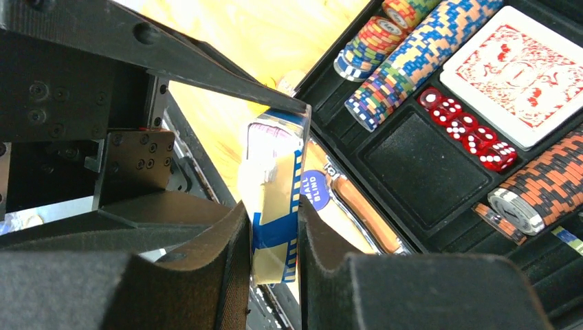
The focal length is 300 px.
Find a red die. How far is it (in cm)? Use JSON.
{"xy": [480, 139], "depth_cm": 23.6}
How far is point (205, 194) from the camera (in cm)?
43.0
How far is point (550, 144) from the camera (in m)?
0.22
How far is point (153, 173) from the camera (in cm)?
17.8
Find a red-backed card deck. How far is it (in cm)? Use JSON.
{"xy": [513, 72], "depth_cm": 22.9}
